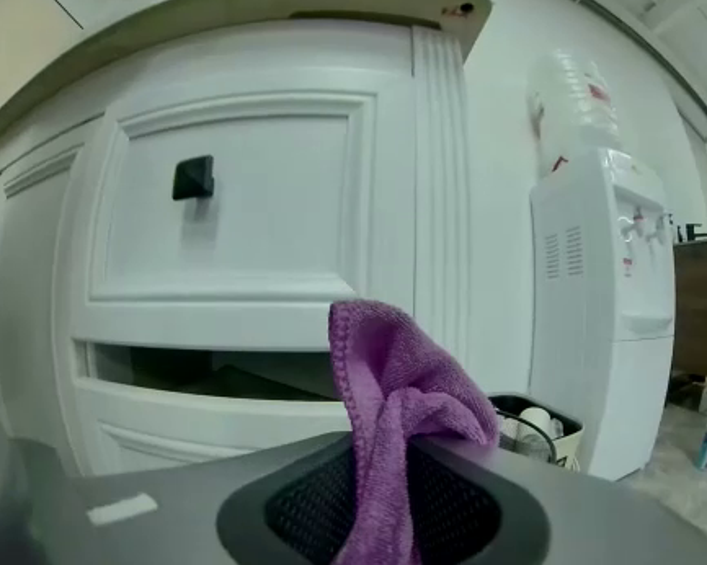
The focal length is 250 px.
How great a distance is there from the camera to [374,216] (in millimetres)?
164

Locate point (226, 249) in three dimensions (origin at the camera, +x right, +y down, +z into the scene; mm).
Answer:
(-88, -24, 166)

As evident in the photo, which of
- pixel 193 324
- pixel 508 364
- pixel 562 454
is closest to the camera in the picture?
pixel 193 324

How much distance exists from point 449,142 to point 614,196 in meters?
0.510

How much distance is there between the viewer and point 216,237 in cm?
16.7

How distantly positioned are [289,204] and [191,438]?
178 millimetres

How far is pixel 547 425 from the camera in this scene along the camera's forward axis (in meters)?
0.332

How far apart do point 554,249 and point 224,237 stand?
0.711 m

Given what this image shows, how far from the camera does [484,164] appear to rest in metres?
0.645

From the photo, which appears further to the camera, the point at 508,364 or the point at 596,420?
the point at 508,364

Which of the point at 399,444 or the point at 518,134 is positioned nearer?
the point at 399,444

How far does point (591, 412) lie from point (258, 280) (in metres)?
0.630

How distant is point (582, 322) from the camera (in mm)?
404

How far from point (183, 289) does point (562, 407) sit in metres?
0.715

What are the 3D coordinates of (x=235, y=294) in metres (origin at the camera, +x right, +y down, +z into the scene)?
(-0.077, 0.007, 0.158)

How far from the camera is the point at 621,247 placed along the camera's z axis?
0.336 m

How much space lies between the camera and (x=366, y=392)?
95 mm

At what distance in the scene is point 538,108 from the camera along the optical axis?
0.588 metres

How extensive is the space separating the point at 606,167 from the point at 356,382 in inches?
26.26

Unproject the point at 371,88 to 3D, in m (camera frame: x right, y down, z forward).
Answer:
(0.009, -0.151, 0.170)

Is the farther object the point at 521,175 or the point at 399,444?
the point at 521,175

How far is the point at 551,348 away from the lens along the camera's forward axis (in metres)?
0.499

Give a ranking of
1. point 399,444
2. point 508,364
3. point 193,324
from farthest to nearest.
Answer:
point 508,364, point 193,324, point 399,444
